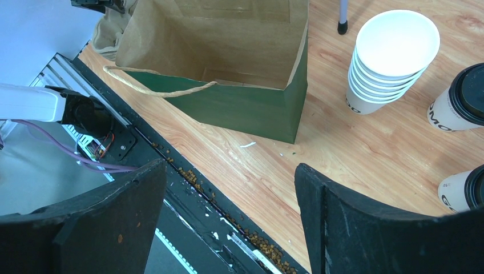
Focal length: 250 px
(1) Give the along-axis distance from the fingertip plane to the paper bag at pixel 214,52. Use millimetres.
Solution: roughly 308 millimeters
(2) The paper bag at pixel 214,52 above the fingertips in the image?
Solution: yes
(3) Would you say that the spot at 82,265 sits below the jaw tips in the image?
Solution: yes
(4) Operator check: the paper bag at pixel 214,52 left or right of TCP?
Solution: left
